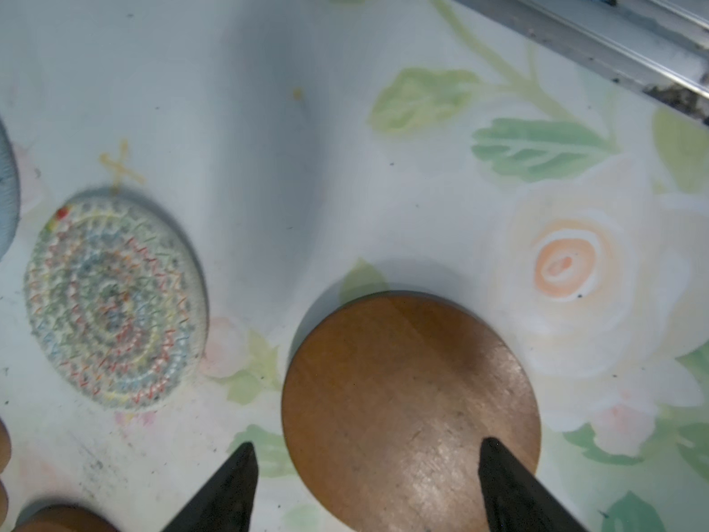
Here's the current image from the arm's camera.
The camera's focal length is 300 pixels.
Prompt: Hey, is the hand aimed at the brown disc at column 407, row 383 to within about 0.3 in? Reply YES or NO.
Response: NO.

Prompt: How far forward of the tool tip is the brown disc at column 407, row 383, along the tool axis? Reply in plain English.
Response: Along where the gripper points, the separation between its tips and the brown disc at column 407, row 383 is 3.2 cm.

